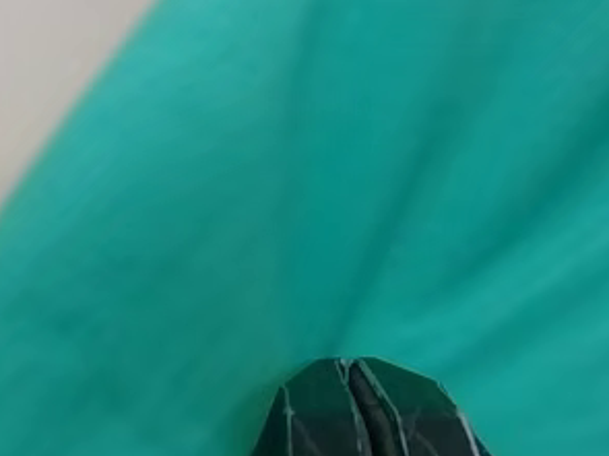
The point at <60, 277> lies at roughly 7.4 centimeters from the camera.
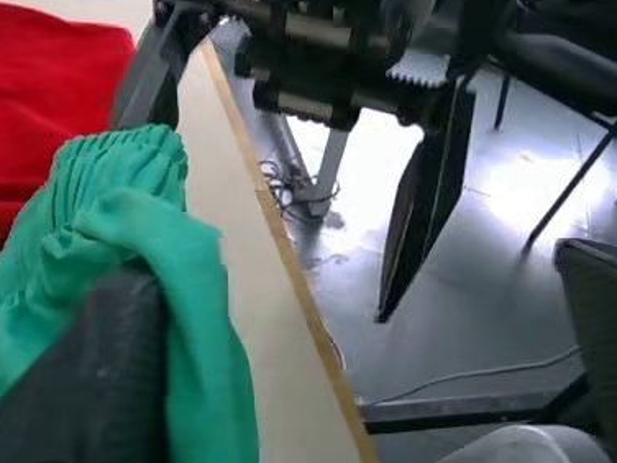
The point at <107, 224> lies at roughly 9.6 centimeters from the camera.
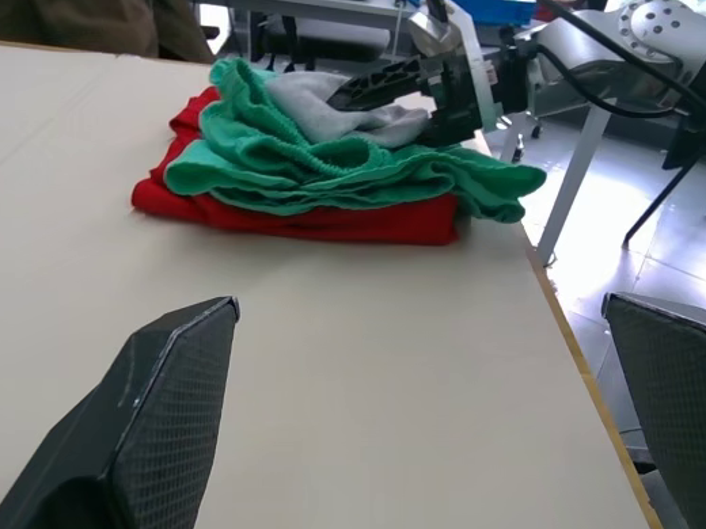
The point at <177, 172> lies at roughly 30.3 centimeters from the camera.
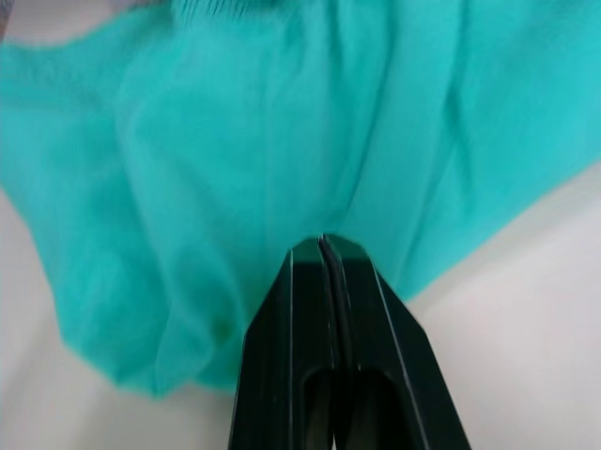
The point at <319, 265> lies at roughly 7.3 centimeters from the camera.
